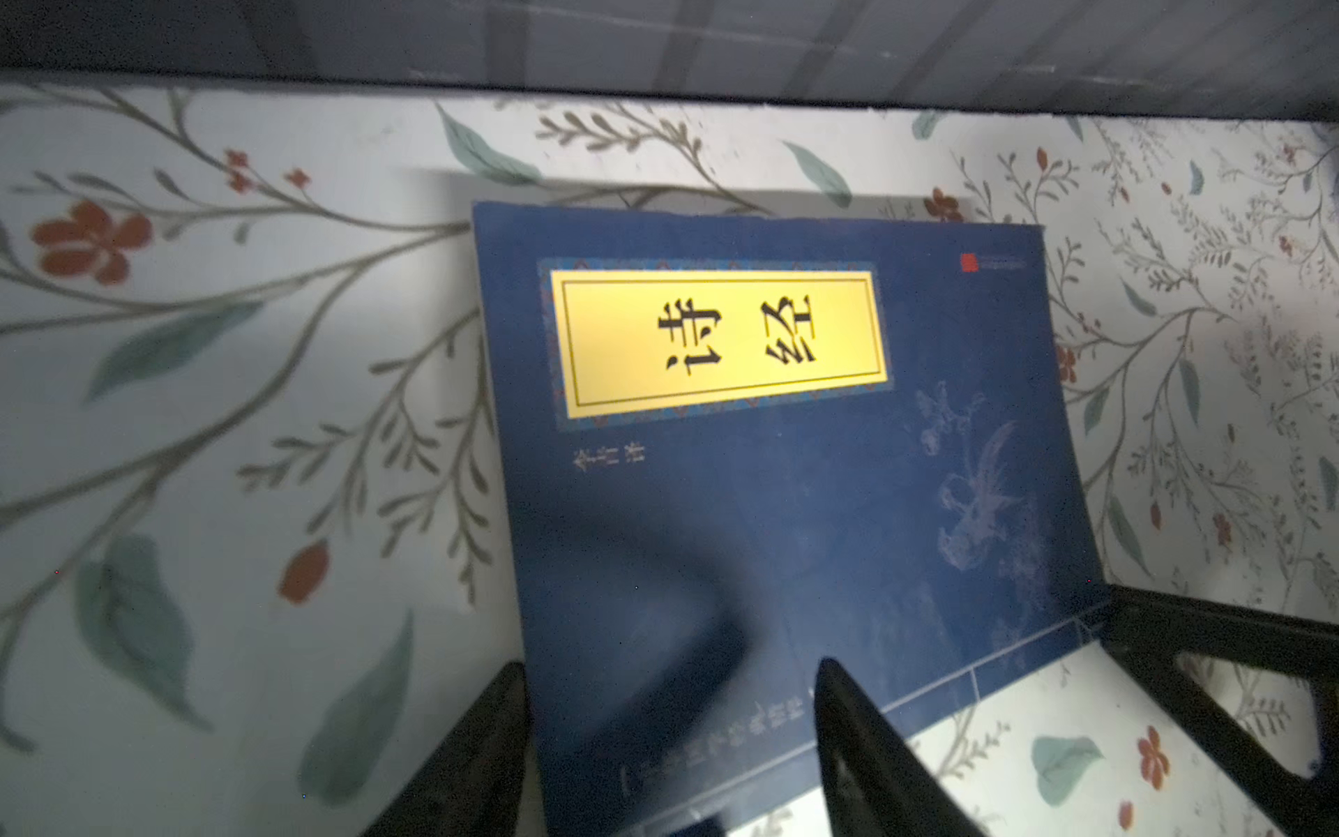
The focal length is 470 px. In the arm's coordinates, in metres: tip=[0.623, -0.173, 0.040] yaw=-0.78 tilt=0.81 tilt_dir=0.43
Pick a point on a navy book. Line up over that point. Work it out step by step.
Navy book: pixel (782, 465)
Where the gripper would land: (664, 679)
Error right in the image ≈ 0.030 m
Error up in the image ≈ 0.044 m
Image right, in the arm's axes = (cos(yaw), sin(yaw)) = (cos(-0.78), sin(-0.78)) = (0.711, -0.703)
Image up, in the arm's axes = (-sin(yaw), cos(yaw)) = (0.703, 0.711)
Move = error right × image right + error up × image up = 0.030 × (0.711, -0.703) + 0.044 × (0.703, 0.711) = (0.052, 0.010) m
New position = tip + move = (0.623, -0.173) + (0.052, 0.010) = (0.675, -0.163) m
Length of the move = √(0.052² + 0.010²) = 0.053 m
Lined up before the move (within 0.02 m)? 0.053 ≥ 0.02, so no
